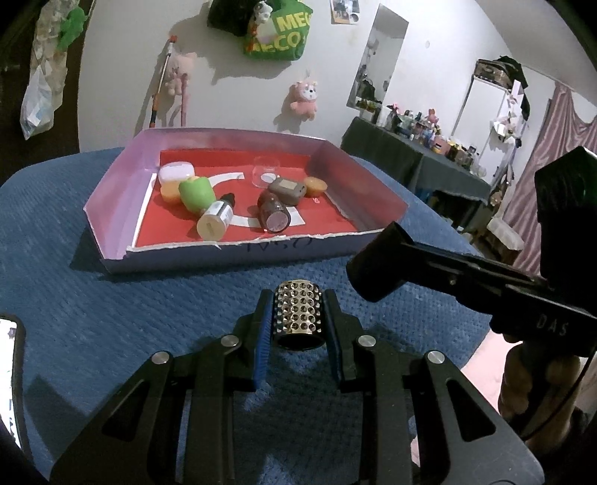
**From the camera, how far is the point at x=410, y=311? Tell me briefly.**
Roughly 210 mm from the viewpoint.

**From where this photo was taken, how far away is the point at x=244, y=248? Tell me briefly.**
About 179 mm.

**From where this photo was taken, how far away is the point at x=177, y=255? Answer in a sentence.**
I'd say 159 mm.

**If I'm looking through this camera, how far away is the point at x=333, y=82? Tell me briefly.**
Looks like 1229 mm.

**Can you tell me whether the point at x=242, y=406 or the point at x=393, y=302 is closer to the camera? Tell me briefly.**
Looks like the point at x=242, y=406.

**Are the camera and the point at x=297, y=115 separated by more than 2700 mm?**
no

